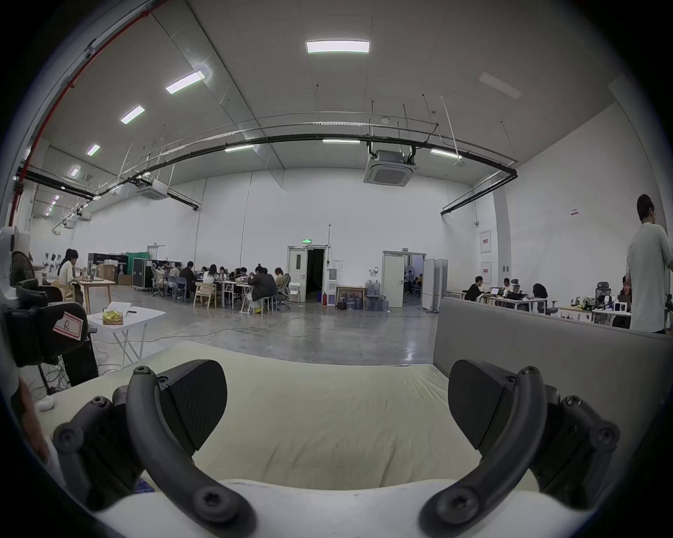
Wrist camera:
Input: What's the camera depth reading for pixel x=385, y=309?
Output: 648 centimetres
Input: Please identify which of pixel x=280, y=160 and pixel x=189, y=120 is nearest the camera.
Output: Pixel x=189, y=120
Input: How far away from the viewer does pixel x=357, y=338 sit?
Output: 351 centimetres
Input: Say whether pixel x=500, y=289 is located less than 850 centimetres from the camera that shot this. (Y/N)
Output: Y
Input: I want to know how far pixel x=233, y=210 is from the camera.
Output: 746 centimetres
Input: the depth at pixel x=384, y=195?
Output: 744 centimetres
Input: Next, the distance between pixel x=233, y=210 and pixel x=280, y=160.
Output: 283 centimetres
